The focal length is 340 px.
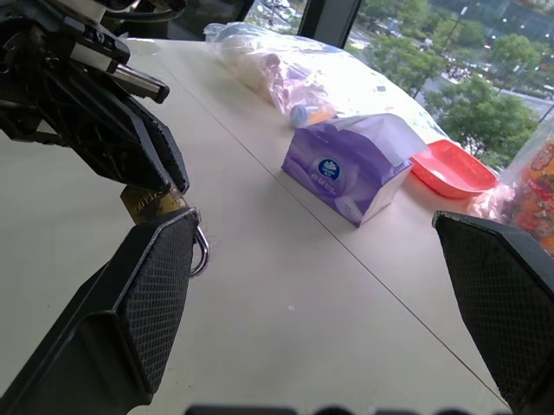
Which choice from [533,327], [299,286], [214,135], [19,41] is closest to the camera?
[533,327]

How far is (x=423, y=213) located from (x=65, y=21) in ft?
1.321

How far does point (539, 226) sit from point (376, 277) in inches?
8.20

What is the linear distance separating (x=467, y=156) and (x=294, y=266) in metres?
0.362

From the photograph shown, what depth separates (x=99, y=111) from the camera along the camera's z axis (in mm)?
127

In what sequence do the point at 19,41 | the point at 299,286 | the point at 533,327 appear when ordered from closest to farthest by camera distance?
the point at 533,327, the point at 19,41, the point at 299,286

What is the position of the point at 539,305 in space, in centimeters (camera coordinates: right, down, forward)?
(4.9, 1.8, 6.2)

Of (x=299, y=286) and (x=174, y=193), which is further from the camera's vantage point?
(x=299, y=286)

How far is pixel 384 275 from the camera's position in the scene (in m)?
0.321

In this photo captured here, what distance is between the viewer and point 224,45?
0.554 metres

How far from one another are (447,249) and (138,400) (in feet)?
0.275

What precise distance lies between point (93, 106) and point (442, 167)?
1.674 feet

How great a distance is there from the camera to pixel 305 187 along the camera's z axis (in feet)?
1.277

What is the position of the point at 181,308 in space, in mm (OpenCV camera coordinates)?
(-23, 25, 84)

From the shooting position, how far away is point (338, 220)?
36.2cm

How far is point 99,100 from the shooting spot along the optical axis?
128mm

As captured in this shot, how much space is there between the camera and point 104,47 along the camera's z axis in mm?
148

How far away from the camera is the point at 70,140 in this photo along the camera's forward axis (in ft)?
0.436

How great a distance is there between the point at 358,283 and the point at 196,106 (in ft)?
1.077

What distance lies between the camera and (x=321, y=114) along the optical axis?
1.412 feet

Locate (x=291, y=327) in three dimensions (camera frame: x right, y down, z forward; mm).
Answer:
(13, 86, 245)

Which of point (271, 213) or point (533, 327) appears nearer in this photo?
point (533, 327)

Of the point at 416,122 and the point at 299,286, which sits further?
the point at 416,122
